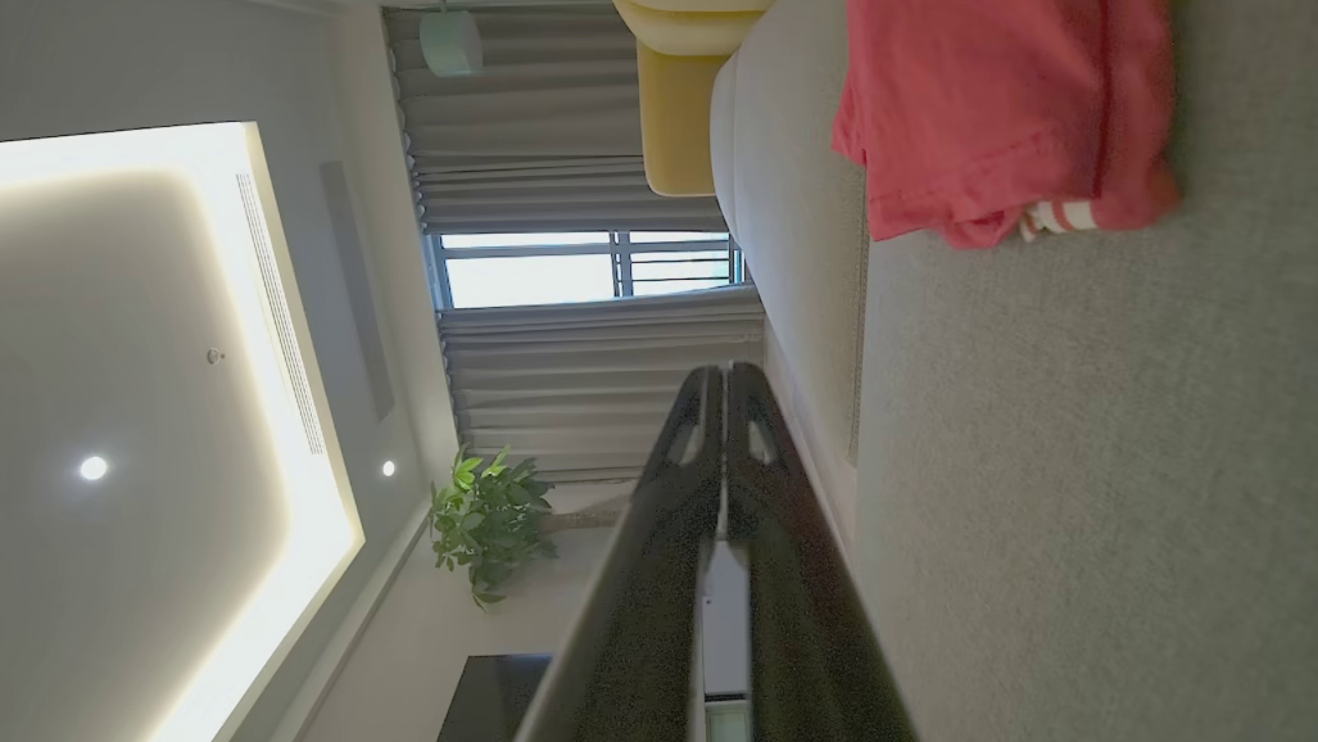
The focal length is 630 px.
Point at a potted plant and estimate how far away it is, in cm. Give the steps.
Position in the image: (492, 509)
Edge pixels: (432, 533), (544, 521)
Size in pixels = sqrt((544 - 432)^2 + (533 - 521)^2) = 113 px
Real size ≈ 60.1 cm
Distance = focal length * real size / size in pixels = 630 * 60.1 / 113 = 335.1 cm
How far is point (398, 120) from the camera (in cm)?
343.0
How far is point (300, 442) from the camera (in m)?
2.72
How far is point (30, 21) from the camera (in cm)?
170.6
